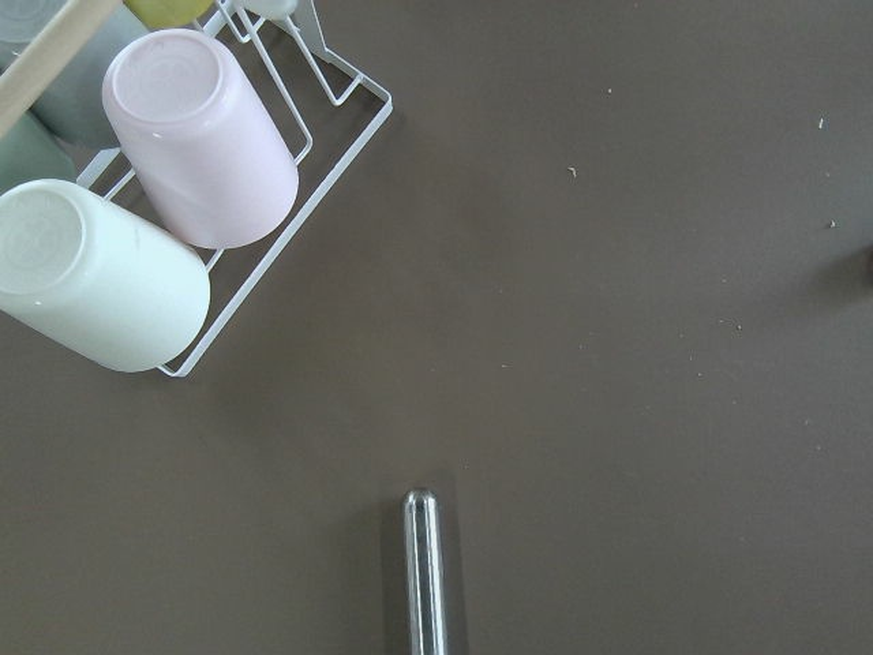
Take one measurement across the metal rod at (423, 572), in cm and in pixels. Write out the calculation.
True size: about 2.1 cm
Edge pixels: (407, 573), (443, 571)
Apparent size = sqrt((443 - 407)^2 + (573 - 571)^2) = 36 px
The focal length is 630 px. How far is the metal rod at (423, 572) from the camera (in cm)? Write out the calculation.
Distance from the camera = focal length * true size / apparent size = 630 * 2.1 / 36 = 36.8 cm
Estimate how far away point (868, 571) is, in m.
0.394
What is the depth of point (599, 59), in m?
0.434
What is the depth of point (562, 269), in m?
0.415
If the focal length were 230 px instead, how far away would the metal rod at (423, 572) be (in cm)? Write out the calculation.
Distance from the camera = focal length * true size / apparent size = 230 * 2.1 / 36 = 13.4 cm
